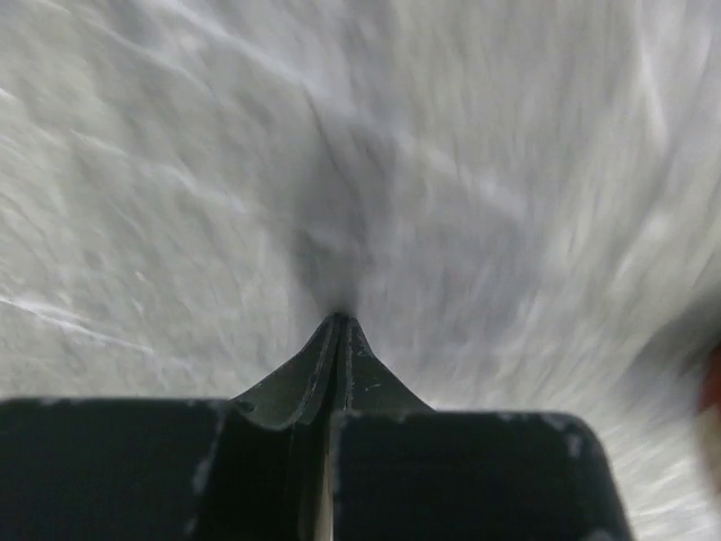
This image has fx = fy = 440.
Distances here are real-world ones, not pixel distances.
Query: Distance from the point at (655, 162) to the point at (588, 54)?
Result: 4.0 centimetres
Query: Determine whether the point at (588, 54) or the point at (603, 479) is closer to the camera.
Result: the point at (603, 479)
Query: If you measured from the camera, would the point at (655, 162) or the point at (418, 68) be closer?
Result: the point at (418, 68)
